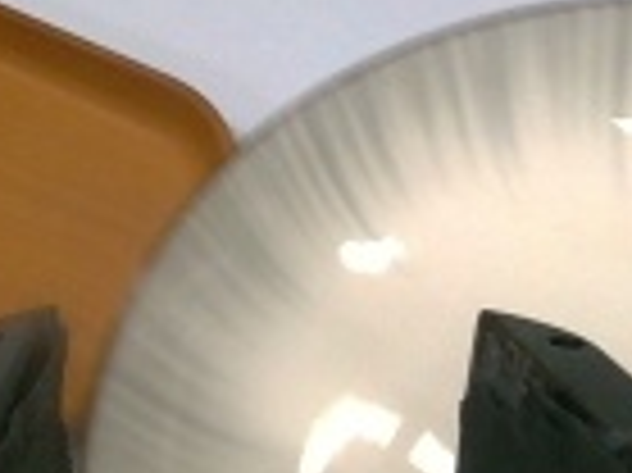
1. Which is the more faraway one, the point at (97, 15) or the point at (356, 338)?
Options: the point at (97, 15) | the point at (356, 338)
the point at (97, 15)
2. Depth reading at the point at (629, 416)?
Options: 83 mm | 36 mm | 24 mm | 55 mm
83 mm
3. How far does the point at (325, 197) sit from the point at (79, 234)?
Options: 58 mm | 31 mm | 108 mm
58 mm
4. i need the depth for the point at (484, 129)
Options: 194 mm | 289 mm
194 mm
